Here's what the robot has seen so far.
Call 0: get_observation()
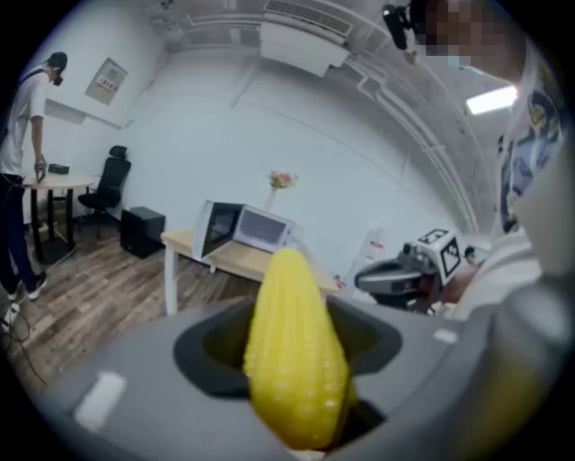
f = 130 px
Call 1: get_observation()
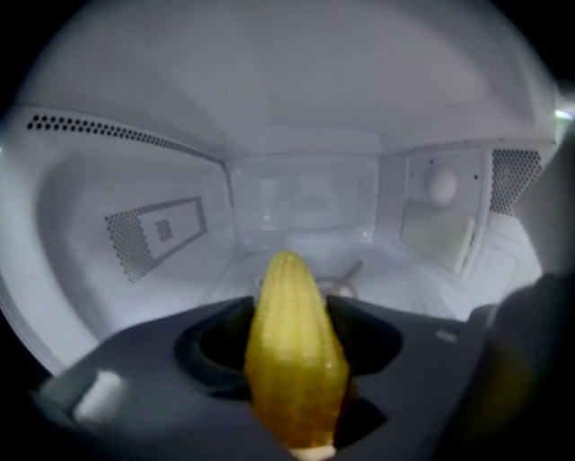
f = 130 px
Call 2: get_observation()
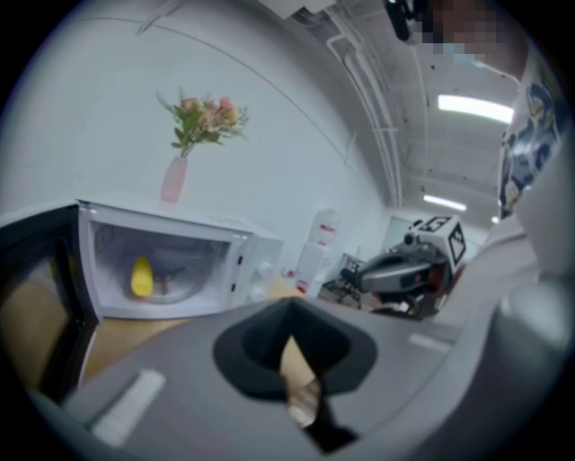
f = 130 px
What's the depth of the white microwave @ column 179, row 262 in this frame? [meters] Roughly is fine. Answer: approx. 0.4 metres
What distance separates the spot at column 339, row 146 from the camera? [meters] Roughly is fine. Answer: approx. 1.6 metres
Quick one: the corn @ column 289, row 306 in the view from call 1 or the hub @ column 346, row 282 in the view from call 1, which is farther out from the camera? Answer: the hub
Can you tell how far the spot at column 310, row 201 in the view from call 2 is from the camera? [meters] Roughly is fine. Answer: approx. 1.5 metres
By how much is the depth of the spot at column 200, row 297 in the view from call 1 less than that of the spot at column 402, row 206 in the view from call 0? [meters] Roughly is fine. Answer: 1.7 metres
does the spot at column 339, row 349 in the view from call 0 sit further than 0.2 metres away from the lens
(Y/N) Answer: N
